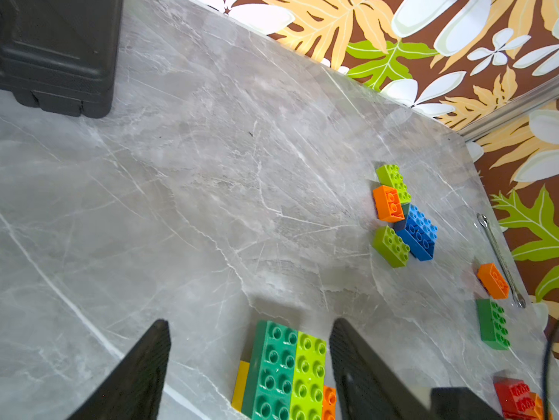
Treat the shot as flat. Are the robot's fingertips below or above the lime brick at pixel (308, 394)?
The robot's fingertips appear above the lime brick at pixel (308, 394) in the shot.
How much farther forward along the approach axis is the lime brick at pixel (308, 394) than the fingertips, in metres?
0.054 m ahead.
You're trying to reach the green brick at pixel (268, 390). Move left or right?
That's right.
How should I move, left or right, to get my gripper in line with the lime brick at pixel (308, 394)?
Right.
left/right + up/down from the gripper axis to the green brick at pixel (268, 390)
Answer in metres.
Shift 0.014 m to the right and 0.129 m down.
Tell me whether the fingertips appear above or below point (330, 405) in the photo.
In the photo, the fingertips are above point (330, 405).
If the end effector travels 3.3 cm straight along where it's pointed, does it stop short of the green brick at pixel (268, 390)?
Yes
